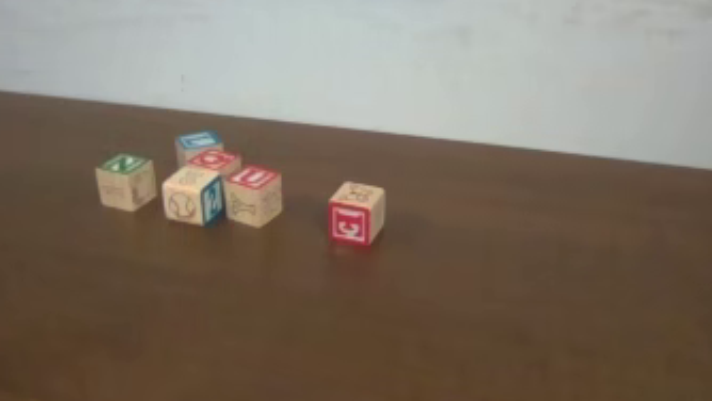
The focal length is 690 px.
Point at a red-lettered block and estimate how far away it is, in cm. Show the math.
Location: (359, 199)
Endpoints: (357, 184), (357, 244)
Size in pixels = 244 - 184 = 60 px
Physical size ≈ 4.1 cm
Depth = focal length × physical size / size in pixels = 690 × 4.1 / 60 = 47.1 cm
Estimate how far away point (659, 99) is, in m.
0.576
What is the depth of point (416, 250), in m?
0.469
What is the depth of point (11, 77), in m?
0.726
